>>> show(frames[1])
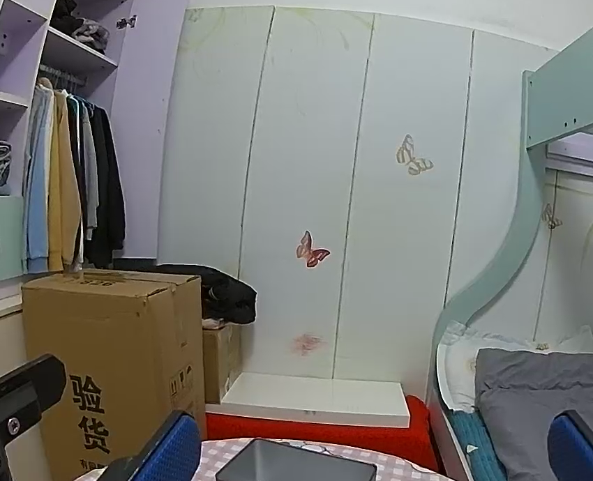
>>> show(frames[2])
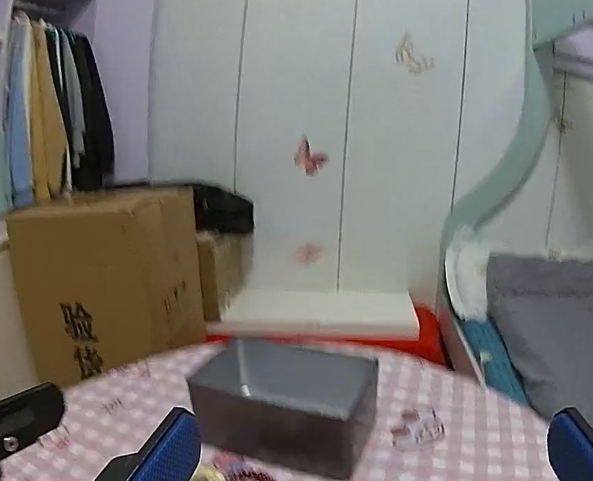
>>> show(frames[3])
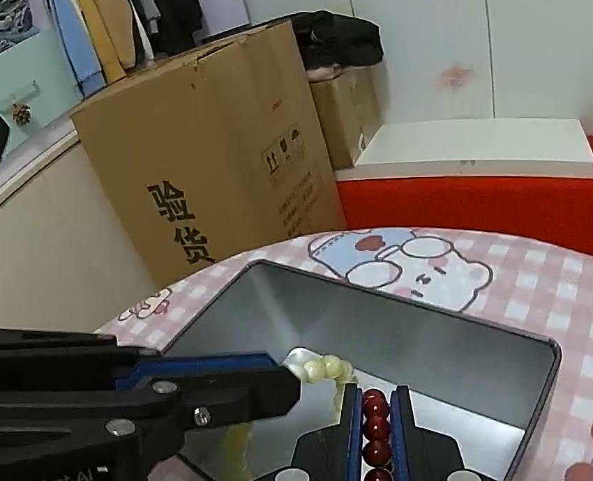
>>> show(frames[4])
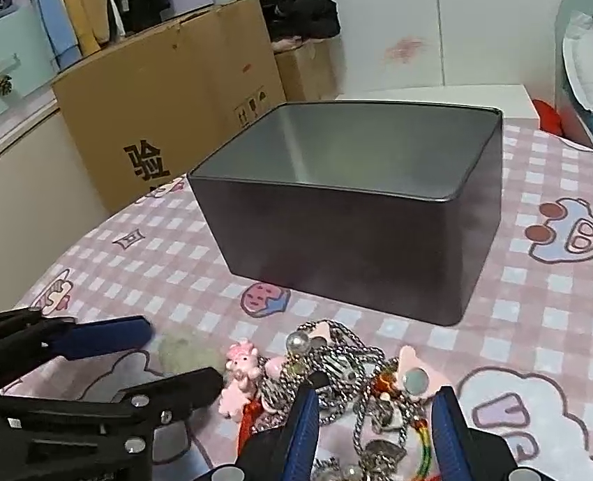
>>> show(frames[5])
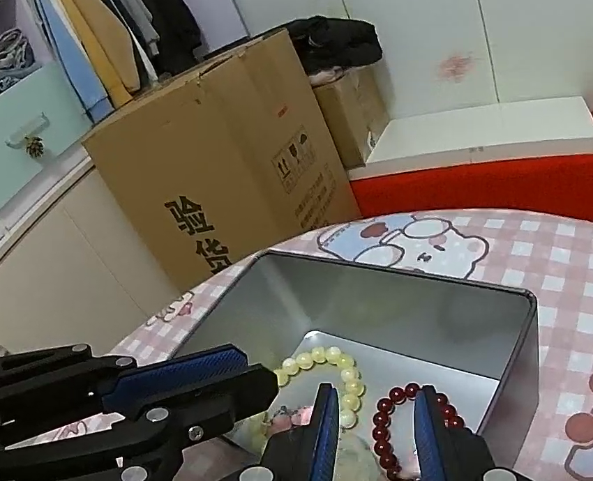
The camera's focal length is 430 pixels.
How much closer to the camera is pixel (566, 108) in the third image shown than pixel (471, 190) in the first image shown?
1.4 ft

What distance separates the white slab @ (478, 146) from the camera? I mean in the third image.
3.4 ft

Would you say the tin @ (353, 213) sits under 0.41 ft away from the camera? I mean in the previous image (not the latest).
no

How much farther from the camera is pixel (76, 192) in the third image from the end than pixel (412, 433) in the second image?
1.9 ft

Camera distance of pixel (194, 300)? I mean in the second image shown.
4.0 ft

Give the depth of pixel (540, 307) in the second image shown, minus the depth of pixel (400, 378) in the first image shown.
-1.7 ft

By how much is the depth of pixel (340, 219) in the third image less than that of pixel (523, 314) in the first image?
1.2 ft

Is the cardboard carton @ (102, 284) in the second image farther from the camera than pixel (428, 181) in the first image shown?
no

